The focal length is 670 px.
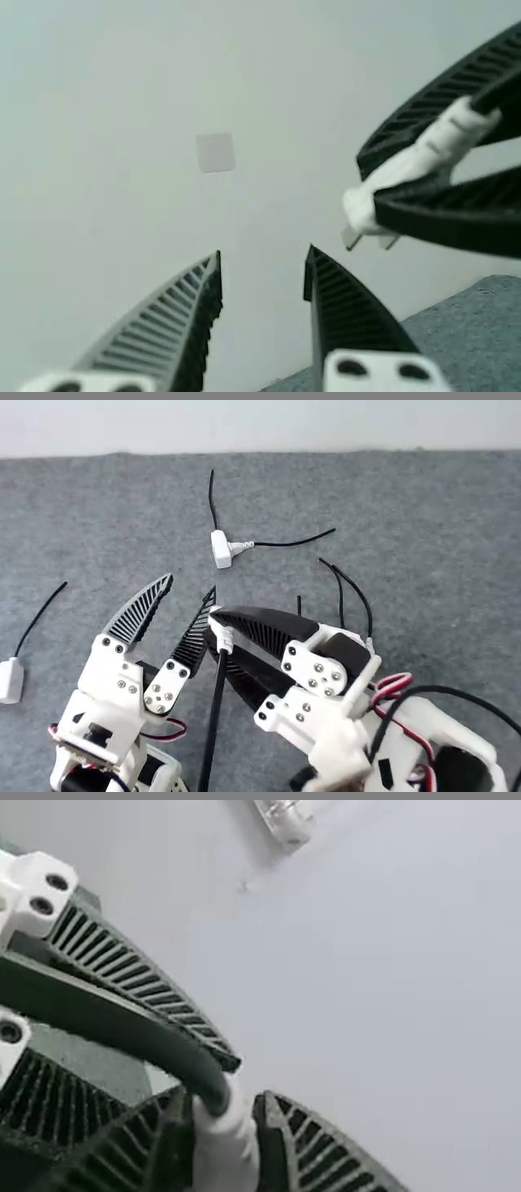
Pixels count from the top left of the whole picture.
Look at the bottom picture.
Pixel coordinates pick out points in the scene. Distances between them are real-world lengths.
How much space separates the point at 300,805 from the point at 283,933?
144 mm

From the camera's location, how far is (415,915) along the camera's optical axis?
1.951ft

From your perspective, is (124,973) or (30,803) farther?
(30,803)

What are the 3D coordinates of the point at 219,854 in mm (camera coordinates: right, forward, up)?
(-45, 736, 156)

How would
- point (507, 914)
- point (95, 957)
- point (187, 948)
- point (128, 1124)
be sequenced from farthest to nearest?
point (187, 948)
point (507, 914)
point (95, 957)
point (128, 1124)

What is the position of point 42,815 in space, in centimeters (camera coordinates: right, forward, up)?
(-29.7, 92.0, 24.6)

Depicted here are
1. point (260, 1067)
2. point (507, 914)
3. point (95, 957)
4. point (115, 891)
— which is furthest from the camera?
point (115, 891)

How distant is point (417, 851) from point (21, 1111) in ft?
1.740

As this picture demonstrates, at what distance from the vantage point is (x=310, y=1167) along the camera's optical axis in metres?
0.102

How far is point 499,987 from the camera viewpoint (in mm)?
539

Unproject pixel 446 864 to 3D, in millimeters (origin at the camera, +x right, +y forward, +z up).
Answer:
(166, 593, 117)

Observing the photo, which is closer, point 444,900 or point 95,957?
point 95,957

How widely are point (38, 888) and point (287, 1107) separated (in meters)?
0.085

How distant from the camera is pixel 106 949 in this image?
0.173 meters

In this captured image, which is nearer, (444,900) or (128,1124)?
(128,1124)

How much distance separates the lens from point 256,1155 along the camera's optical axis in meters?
0.117

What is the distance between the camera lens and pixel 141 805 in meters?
0.826

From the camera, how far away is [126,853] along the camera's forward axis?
81.4 cm

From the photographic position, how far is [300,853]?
68.0 centimetres

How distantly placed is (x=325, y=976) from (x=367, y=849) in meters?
0.130

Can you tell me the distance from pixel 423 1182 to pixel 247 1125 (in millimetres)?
451

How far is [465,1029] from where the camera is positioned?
0.543m

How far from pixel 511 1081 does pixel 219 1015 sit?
288 mm
